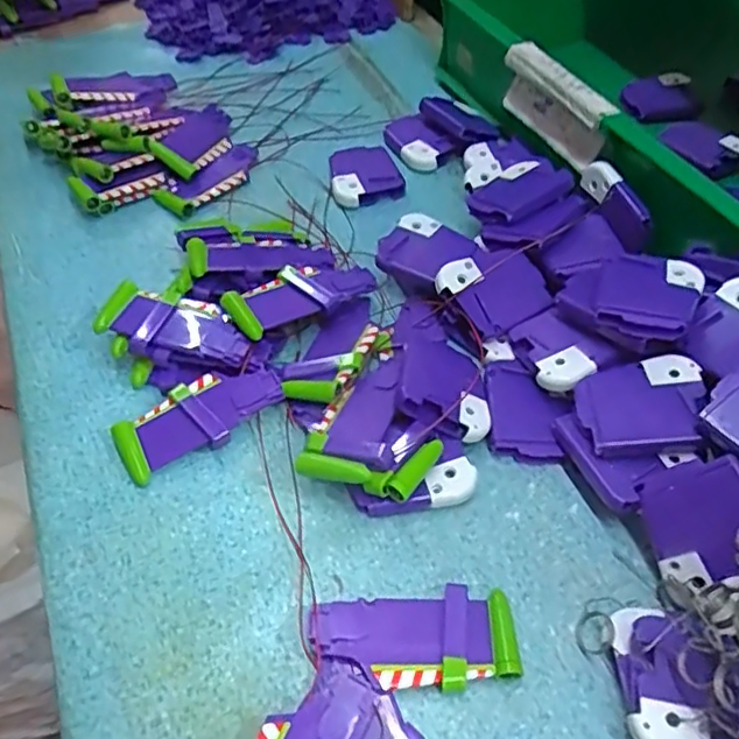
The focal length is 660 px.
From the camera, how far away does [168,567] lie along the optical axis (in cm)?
31.9

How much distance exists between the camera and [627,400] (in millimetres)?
335

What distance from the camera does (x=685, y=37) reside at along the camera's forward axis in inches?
28.05

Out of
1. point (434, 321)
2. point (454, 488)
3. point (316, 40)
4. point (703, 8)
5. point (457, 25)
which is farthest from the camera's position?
point (703, 8)

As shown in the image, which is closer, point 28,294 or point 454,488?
point 454,488

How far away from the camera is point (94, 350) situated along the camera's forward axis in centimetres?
40.2

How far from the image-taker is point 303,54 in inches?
23.76

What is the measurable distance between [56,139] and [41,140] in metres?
0.014

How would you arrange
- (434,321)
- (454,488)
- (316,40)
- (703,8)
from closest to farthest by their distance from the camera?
(454,488) < (434,321) < (316,40) < (703,8)

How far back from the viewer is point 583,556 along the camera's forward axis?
12.58 inches

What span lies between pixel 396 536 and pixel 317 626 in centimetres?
6.0

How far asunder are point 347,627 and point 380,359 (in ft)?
0.500

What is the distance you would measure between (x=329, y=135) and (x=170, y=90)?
0.511 ft

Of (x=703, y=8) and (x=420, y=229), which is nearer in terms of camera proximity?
(x=420, y=229)

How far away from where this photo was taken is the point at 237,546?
1.065ft

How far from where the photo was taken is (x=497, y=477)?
0.347 metres

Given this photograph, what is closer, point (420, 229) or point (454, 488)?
point (454, 488)

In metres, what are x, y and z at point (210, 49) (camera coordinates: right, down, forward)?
(-0.145, -0.292, 0.603)

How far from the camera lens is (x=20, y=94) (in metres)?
0.563

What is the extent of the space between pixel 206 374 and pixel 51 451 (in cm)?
9.1

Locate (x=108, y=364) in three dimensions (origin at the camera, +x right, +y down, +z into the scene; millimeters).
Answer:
(-155, -3, 395)

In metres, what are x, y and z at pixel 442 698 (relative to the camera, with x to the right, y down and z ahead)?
(0.031, 0.140, 0.281)
